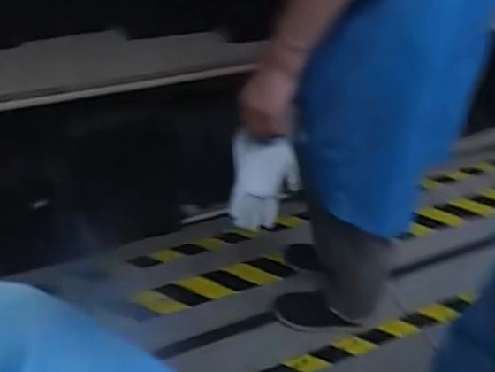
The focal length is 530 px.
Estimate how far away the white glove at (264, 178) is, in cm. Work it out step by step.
Edges: (241, 128), (242, 228)
Real size: about 17.3 cm
Size in the image = sqrt((242 - 241)^2 + (228 - 128)^2) = 100 px
Depth = focal length * real size / size in the image = 530 * 17.3 / 100 = 91.7 cm
